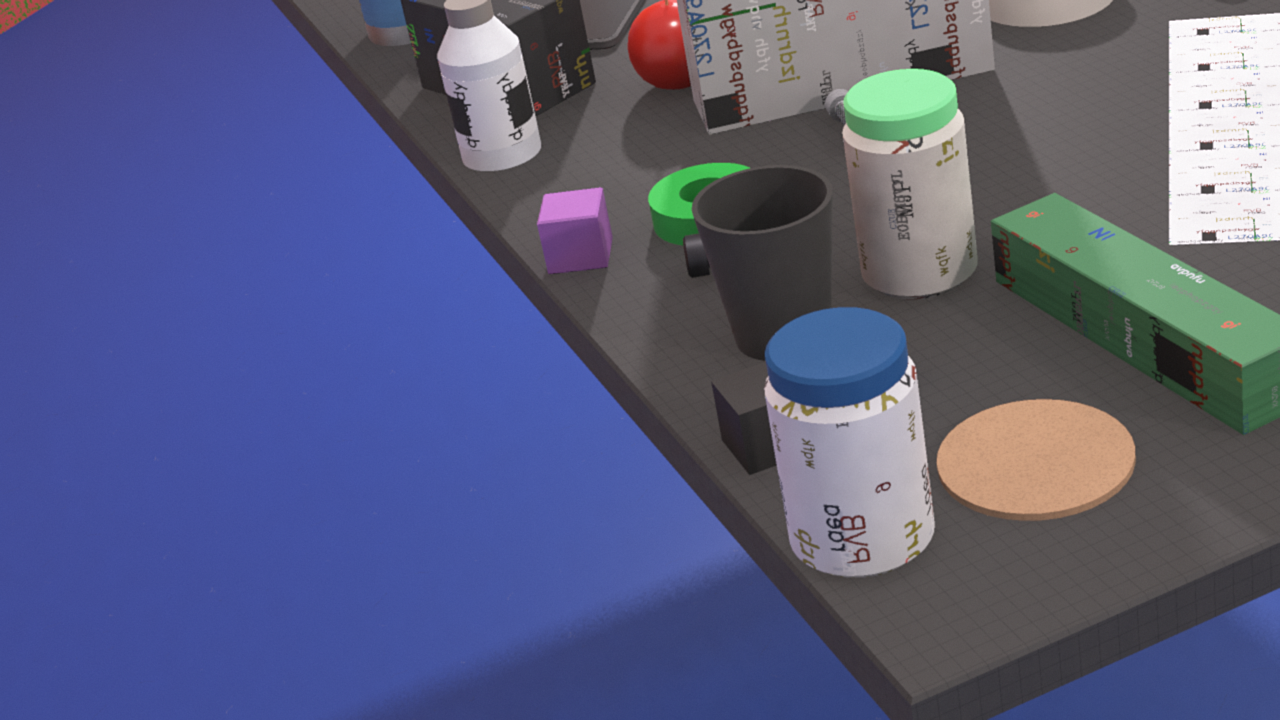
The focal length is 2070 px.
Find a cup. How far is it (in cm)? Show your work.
Position in the image: (769, 259)
Edge pixels: (714, 278), (831, 239)
Span in pixels = √((831 − 714)² + (278 − 239)²) = 123 px
Physical span ≈ 6.5 cm
Depth = focal length × physical span / span in pixels = 2070 × 6.5 / 123 = 109.4 cm
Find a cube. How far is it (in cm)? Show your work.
Position in the image: (575, 231)
Edge pixels: (569, 191), (579, 270)
Span in pixels = √((579 − 569)² + (270 − 191)²) = 80 px
Physical span ≈ 4.8 cm
Depth = focal length × physical span / span in pixels = 2070 × 4.8 / 80 = 124.2 cm
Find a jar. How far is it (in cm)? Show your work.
Position in the image: (909, 183)
Edge pixels: (897, 70), (922, 298)
Span in pixels = √((922 − 897)² + (298 − 70)²) = 229 px
Physical span ≈ 12.4 cm
Depth = focal length × physical span / span in pixels = 2070 × 12.4 / 229 = 112.1 cm
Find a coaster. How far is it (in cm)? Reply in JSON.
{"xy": [1036, 459], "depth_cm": 98.8}
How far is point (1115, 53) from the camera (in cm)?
135.4
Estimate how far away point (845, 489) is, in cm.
90.8
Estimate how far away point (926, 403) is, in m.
1.050
